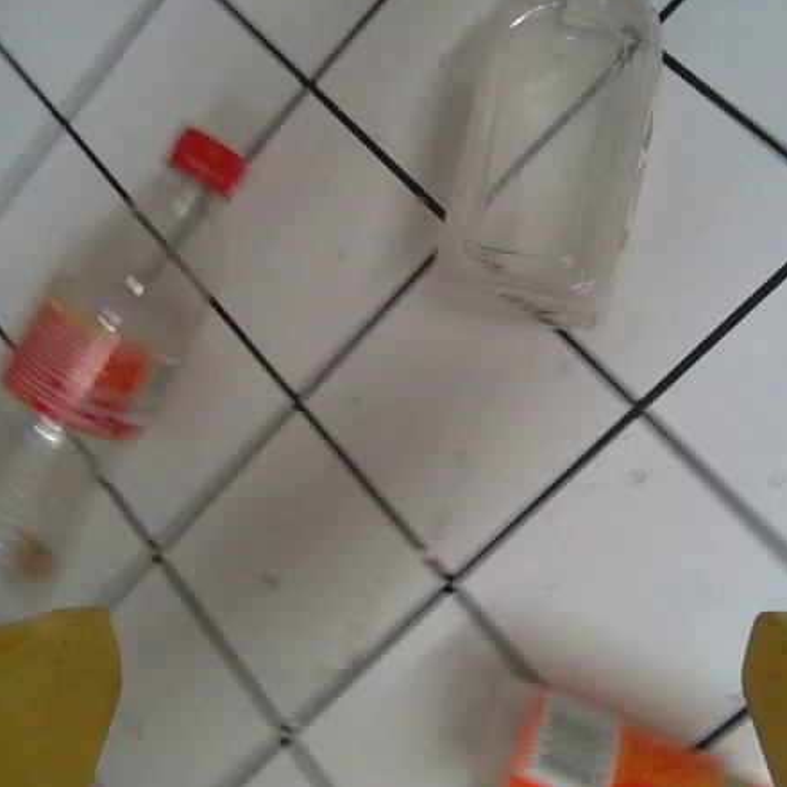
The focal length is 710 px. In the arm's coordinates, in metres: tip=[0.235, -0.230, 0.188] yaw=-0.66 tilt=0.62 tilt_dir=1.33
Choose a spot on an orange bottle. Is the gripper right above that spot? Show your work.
Orange bottle: pixel (621, 759)
Where the gripper would land: (564, 522)
Offset right in the picture ≈ 0.020 m
Offset up in the picture ≈ -0.067 m
Picture right, in the arm's axes = (cos(yaw), sin(yaw)) = (cos(-0.66), sin(-0.66)) = (0.790, -0.613)
Picture up, in the arm's axes = (-sin(yaw), cos(yaw)) = (0.613, 0.790)
Move = offset right × picture right + offset up × picture up = 0.020 × (0.790, -0.613) + (-0.067) × (0.613, 0.790) = (-0.025, -0.065) m
Target = tip + move = (0.235, -0.230) + (-0.025, -0.065) = (0.210, -0.295) m
Distance to move = √((-0.025)² + (-0.065)²) = 0.070 m
Lined up (within 0.02 m)? 0.070 ≥ 0.02, so no
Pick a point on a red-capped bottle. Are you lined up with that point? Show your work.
Red-capped bottle: pixel (67, 401)
Where the gripper would land: (564, 522)
Offset right in the picture ≈ -0.185 m
Offset up in the picture ≈ 0.046 m
Picture right, in the arm's axes = (cos(yaw), sin(yaw)) = (cos(-0.66), sin(-0.66)) = (0.790, -0.613)
Picture up, in the arm's axes = (-sin(yaw), cos(yaw)) = (0.613, 0.790)
Move = offset right × picture right + offset up × picture up = -0.185 × (0.790, -0.613) + 0.046 × (0.613, 0.790) = (-0.118, 0.150) m
Target = tip + move = (0.235, -0.230) + (-0.118, 0.150) = (0.117, -0.080) m
Distance to move = √((-0.118)² + 0.150²) = 0.191 m
Lined up (within 0.02 m)? 0.191 ≥ 0.02, so no
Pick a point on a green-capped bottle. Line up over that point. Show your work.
Green-capped bottle: pixel (555, 151)
Where the gripper would land: (564, 522)
Offset right in the picture ≈ 0.006 m
Offset up in the picture ≈ 0.123 m
Picture right, in the arm's axes = (cos(yaw), sin(yaw)) = (cos(-0.66), sin(-0.66)) = (0.790, -0.613)
Picture up, in the arm's axes = (-sin(yaw), cos(yaw)) = (0.613, 0.790)
Move = offset right × picture right + offset up × picture up = 0.006 × (0.790, -0.613) + 0.123 × (0.613, 0.790) = (0.080, 0.093) m
Target = tip + move = (0.235, -0.230) + (0.080, 0.093) = (0.315, -0.137) m
Distance to move = √(0.080² + 0.093²) = 0.123 m
Lined up before moving (within 0.02 m)? 0.123 ≥ 0.02, so no
